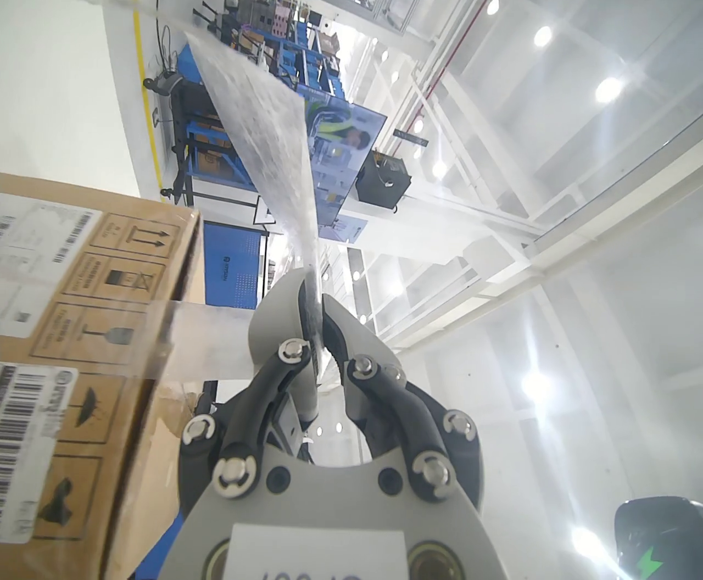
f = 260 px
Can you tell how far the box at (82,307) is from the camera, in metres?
0.140 m
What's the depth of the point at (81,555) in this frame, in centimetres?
9.1 cm
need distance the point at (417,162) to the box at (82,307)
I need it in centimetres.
563.6 cm
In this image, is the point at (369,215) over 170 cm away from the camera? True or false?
true
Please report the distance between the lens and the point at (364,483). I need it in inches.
2.2 in
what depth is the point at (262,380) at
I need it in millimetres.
81 mm
